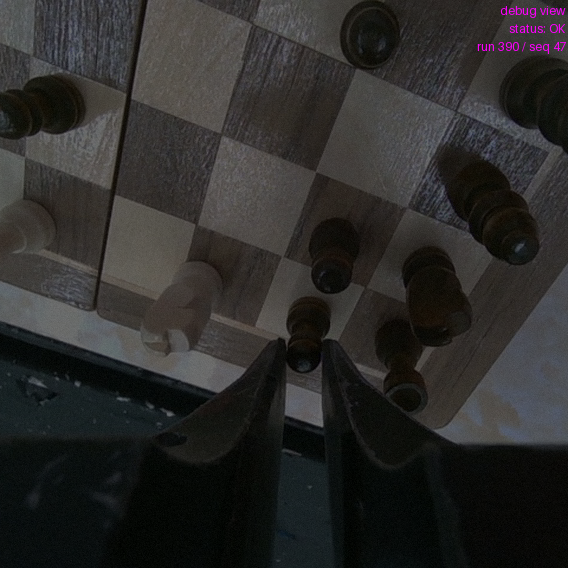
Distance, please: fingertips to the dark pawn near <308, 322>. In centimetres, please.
1.2
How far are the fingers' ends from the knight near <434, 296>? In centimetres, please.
4.6
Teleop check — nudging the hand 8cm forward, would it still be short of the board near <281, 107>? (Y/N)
N
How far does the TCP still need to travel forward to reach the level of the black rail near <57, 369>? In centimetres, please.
3.3
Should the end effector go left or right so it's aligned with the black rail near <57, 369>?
left
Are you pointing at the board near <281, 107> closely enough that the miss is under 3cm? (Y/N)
N
